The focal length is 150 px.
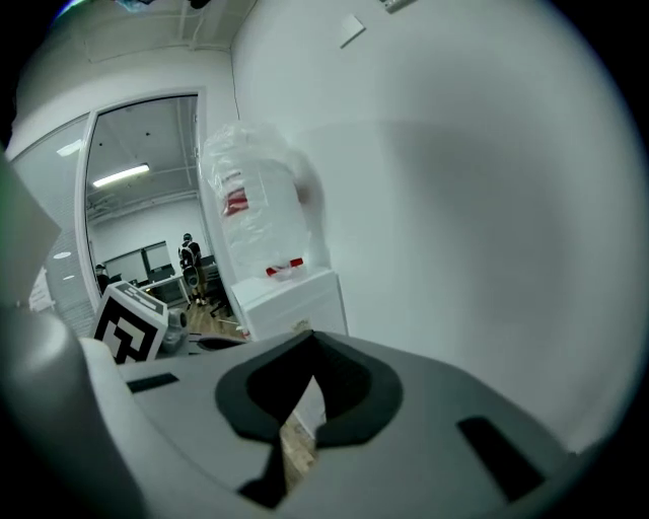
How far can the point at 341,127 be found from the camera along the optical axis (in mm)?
273

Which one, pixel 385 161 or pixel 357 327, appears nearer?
pixel 385 161

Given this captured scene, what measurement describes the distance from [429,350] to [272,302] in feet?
1.195

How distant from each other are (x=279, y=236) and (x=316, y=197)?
0.152 m

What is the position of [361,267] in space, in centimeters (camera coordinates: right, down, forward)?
(9.6, 2.0, 35.8)

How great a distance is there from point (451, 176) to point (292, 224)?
0.342 meters

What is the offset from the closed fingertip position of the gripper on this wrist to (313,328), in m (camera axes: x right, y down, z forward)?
(-0.013, 0.142, 0.296)

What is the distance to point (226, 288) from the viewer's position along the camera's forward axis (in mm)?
875

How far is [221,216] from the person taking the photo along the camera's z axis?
36.2 centimetres

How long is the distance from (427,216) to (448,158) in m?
0.094

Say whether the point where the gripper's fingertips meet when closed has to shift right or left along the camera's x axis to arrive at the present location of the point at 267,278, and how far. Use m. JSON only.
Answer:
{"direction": "left", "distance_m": 0.141}

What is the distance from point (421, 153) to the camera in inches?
7.29

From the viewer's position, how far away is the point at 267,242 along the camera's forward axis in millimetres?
360

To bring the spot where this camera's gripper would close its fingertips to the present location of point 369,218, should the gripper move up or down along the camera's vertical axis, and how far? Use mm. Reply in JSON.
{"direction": "up", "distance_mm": 136}

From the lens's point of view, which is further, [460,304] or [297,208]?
[297,208]

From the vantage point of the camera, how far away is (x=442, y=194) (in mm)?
184

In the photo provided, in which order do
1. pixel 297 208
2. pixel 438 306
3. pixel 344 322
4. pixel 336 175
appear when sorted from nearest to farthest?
1. pixel 438 306
2. pixel 336 175
3. pixel 297 208
4. pixel 344 322

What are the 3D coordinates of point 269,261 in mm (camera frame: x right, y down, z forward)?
(-130, 6, 373)

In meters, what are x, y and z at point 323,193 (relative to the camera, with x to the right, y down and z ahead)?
(0.008, -0.171, 0.381)

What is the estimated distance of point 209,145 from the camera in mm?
287

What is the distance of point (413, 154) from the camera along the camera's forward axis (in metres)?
0.196

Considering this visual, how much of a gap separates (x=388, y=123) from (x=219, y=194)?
0.415 meters

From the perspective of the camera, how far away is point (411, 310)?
28.0 cm

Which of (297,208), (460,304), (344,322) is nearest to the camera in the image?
(460,304)

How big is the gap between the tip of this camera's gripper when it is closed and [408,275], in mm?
238

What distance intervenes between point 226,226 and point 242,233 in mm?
55

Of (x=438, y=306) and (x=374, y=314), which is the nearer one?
(x=438, y=306)
